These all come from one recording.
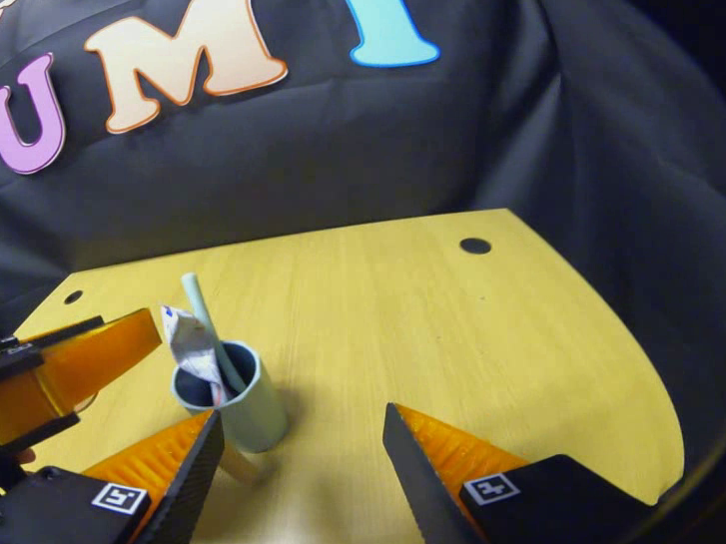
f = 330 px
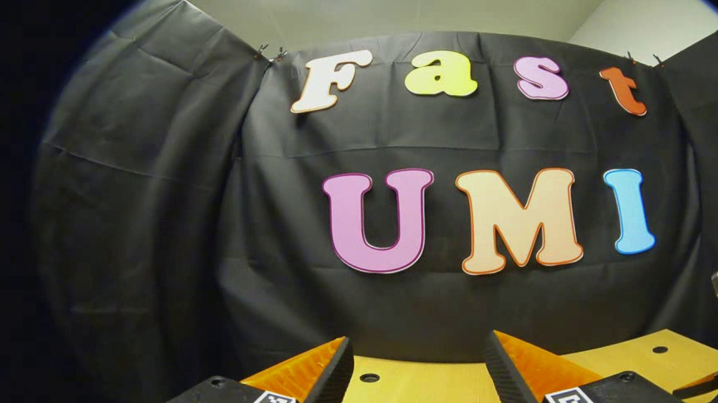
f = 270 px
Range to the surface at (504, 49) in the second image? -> Roughly 75.4 cm from the viewpoint.
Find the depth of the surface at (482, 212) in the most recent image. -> Its depth is about 63.8 cm.
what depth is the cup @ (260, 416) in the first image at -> Roughly 21.9 cm.
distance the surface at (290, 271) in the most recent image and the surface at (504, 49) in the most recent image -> Straight line: 118.7 cm.
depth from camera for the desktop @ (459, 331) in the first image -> It's roughly 36.2 cm from the lens.
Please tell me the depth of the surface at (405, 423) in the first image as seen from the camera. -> Roughly 12.6 cm from the viewpoint.
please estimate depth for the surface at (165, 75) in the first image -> Maybe 39.0 cm.
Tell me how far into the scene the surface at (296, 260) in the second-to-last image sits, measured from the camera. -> Looks like 55.4 cm.
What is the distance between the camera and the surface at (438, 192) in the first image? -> Somewhere near 62.4 cm.
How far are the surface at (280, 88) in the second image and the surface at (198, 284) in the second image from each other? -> Roughly 89.9 cm in a straight line.
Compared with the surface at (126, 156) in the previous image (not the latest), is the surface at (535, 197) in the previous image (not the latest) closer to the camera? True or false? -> false
